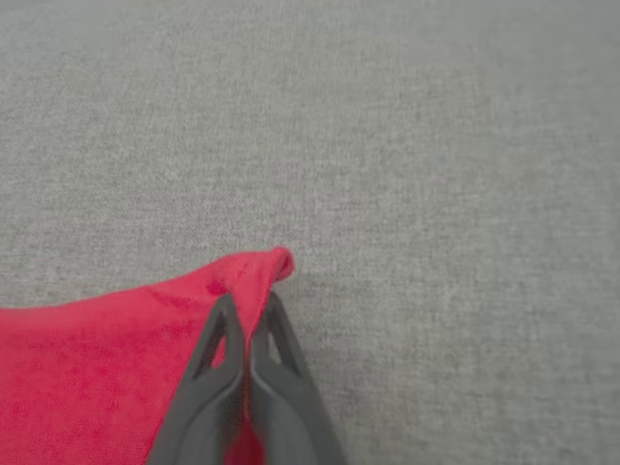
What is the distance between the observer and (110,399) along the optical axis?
11.2 cm

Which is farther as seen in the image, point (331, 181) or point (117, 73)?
point (117, 73)

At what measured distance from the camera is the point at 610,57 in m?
0.152

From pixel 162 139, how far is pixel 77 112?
46 mm

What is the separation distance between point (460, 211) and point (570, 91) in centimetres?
5.1

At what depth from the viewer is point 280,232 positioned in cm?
13.5

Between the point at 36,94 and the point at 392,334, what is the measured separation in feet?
0.583

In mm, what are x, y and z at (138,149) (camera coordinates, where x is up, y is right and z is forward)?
(30, -61, 162)

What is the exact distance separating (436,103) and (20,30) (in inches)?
8.32

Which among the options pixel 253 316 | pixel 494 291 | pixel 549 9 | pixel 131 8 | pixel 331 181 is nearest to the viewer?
pixel 253 316

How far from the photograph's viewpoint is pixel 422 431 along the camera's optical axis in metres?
0.105

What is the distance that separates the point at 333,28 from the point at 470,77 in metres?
0.055

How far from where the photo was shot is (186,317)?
120mm

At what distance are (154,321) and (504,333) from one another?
87 mm

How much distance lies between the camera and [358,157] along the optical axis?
0.146 m

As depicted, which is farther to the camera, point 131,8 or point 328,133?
point 131,8

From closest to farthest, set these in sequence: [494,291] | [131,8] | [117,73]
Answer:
1. [494,291]
2. [117,73]
3. [131,8]

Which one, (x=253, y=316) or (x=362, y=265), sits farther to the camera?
(x=362, y=265)

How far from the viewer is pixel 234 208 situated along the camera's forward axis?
0.142 metres

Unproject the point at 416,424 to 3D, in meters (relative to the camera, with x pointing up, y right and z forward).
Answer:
(-0.043, 0.023, 0.106)

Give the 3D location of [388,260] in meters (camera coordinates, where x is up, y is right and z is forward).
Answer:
(-0.007, 0.020, 0.126)

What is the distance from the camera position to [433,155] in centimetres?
14.2

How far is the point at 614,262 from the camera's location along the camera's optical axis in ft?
0.390
